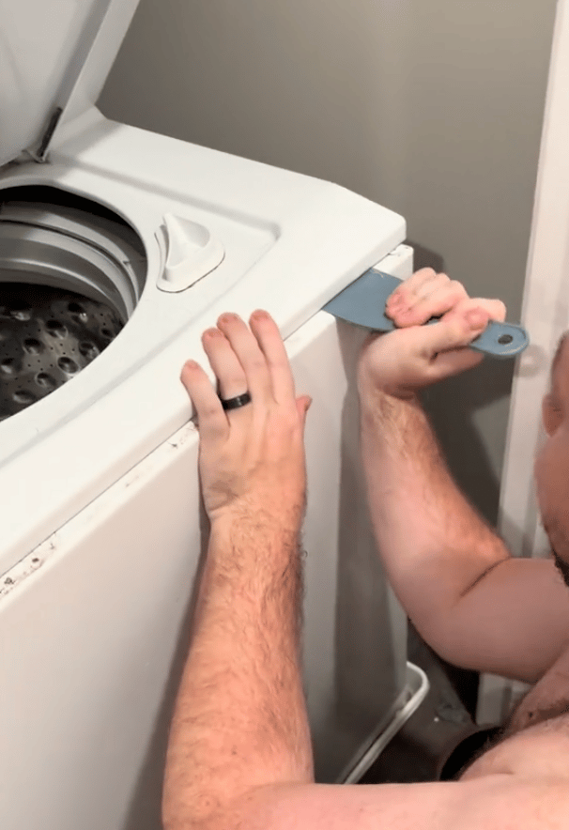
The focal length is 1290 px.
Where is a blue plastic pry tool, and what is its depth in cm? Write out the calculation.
Pixel: (375, 317)
Opposite edges: (337, 295), (525, 345)
Span in the image = sqrt((525 - 337)^2 + (345 - 295)^2) = 195 px
Actual span: about 19.0 cm
Depth = focal length * actual span / span in the image = 1290 * 19.0 / 195 = 125.7 cm
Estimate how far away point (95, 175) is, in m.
1.419
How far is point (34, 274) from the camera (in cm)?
147.6
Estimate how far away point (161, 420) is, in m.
1.127
